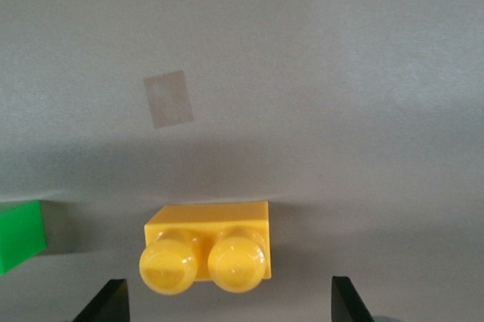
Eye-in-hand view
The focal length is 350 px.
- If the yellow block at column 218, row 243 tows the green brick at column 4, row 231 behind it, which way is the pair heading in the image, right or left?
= right
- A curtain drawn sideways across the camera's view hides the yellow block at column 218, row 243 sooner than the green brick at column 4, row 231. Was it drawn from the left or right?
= right
